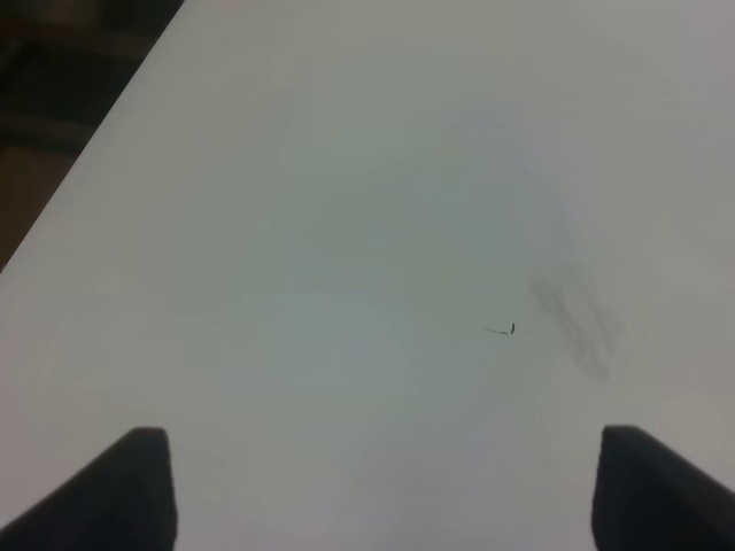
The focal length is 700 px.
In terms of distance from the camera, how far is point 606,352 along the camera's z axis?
16.07 inches

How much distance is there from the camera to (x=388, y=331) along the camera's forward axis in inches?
16.43

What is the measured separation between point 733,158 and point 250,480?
0.383m

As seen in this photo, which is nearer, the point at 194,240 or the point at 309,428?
the point at 309,428

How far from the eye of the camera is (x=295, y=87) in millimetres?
532

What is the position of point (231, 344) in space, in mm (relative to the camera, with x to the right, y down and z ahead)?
(-80, 43, 413)

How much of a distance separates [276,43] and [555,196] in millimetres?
254

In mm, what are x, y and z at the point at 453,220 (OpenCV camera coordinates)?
(57, -34, 462)

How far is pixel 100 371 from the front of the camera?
1.325 feet

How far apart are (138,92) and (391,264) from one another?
0.246 m

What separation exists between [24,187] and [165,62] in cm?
71.9

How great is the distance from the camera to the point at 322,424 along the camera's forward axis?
385mm

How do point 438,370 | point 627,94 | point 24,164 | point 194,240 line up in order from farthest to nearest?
point 24,164 → point 627,94 → point 194,240 → point 438,370

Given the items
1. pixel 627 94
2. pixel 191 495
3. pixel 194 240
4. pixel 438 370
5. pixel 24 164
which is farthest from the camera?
pixel 24 164

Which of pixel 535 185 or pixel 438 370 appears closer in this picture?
pixel 438 370

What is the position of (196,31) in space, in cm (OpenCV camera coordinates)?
(-13.7, -19.4, 57.0)

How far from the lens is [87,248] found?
45.3cm

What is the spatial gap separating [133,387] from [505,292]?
0.227 m

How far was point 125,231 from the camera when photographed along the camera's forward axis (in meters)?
0.460

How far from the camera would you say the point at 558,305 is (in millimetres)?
425

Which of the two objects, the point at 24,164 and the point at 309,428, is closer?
the point at 309,428

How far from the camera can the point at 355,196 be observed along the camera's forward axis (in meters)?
0.474

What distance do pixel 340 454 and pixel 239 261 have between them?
143 mm
